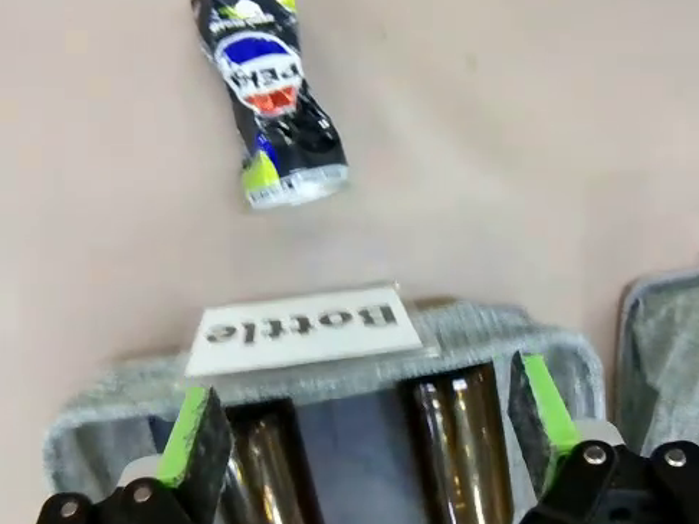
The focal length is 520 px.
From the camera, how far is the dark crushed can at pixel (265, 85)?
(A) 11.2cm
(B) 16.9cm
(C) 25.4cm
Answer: (C)
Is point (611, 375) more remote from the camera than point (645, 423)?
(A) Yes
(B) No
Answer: (A)
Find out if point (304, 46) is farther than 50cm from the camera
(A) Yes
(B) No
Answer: (B)
